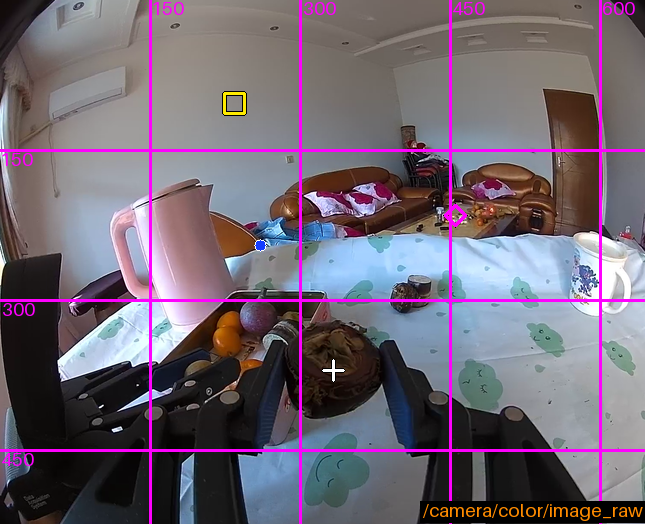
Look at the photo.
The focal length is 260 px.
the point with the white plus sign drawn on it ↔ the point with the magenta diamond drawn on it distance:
2.1 m.
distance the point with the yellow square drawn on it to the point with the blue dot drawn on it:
2.0 m.
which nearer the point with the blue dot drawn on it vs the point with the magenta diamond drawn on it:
The point with the blue dot drawn on it.
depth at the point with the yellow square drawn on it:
2.3 m.
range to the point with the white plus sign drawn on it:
0.1 m.
